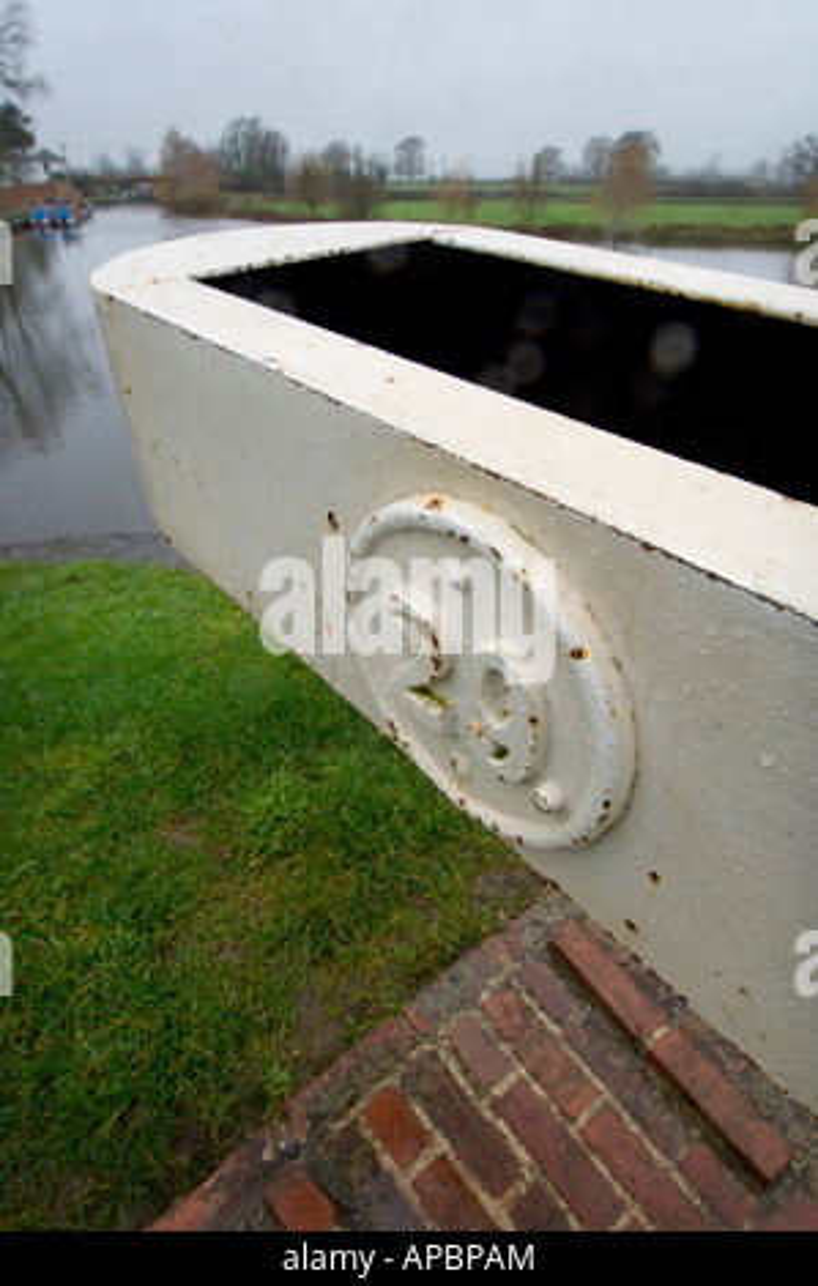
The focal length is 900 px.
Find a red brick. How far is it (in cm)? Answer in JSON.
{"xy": [723, 1106], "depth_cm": 95.7}
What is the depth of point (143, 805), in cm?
115.7
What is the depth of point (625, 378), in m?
0.899
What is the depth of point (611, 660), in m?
0.736
